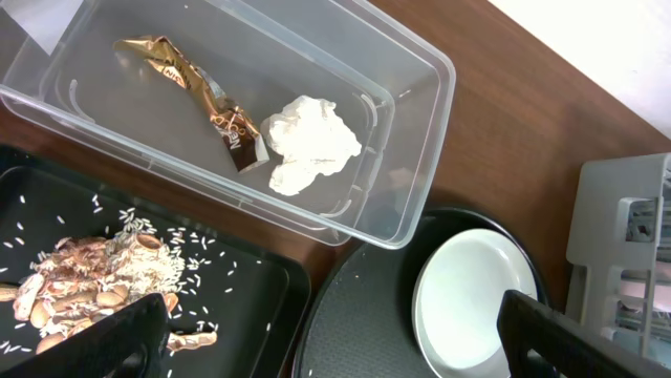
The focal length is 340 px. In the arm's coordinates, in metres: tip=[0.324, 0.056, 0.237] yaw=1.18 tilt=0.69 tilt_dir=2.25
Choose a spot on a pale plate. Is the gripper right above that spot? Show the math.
Pale plate: pixel (476, 267)
Where the gripper would land: (238, 256)
Error right in the image ≈ 0.290 m
Error up in the image ≈ -0.017 m
Image right, in the arm's axes = (cos(yaw), sin(yaw)) = (cos(1.18), sin(1.18)) = (0.381, 0.925)
Image up, in the arm's axes = (-sin(yaw), cos(yaw)) = (-0.925, 0.381)
Move = error right × image right + error up × image up = 0.290 × (0.381, 0.925) + (-0.017) × (-0.925, 0.381) = (0.126, 0.262) m
New position = tip + move = (0.324, 0.056) + (0.126, 0.262) = (0.450, 0.318) m
Length of the move = √(0.126² + 0.262²) = 0.291 m
Lined up (within 0.02 m)? 0.291 ≥ 0.02, so no
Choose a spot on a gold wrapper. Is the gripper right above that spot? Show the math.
Gold wrapper: pixel (241, 135)
Where the gripper would land: (238, 256)
Error right in the image ≈ -0.005 m
Error up in the image ≈ 0.109 m
Image right, in the arm's axes = (cos(yaw), sin(yaw)) = (cos(1.18), sin(1.18)) = (0.381, 0.925)
Image up, in the arm's axes = (-sin(yaw), cos(yaw)) = (-0.925, 0.381)
Move = error right × image right + error up × image up = -0.005 × (0.381, 0.925) + 0.109 × (-0.925, 0.381) = (-0.103, 0.037) m
New position = tip + move = (0.324, 0.056) + (-0.103, 0.037) = (0.221, 0.093) m
Length of the move = √((-0.103)² + 0.037²) = 0.109 m
Lined up (within 0.02 m)? 0.109 ≥ 0.02, so no
